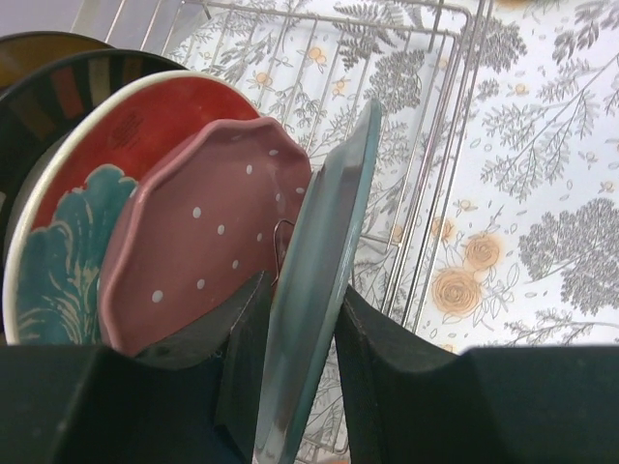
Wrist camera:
Distance of pixel (363, 362) from the lens?
(a) 4 centimetres (b) 6 centimetres
b
Distance of pixel (243, 308) from the lens?
(a) 10 centimetres (b) 15 centimetres
a
Distance of pixel (184, 402) from the lens?
(a) 5 centimetres (b) 3 centimetres
a
Distance of pixel (182, 93) from the lens?
(a) 12 centimetres (b) 8 centimetres (c) 20 centimetres
c
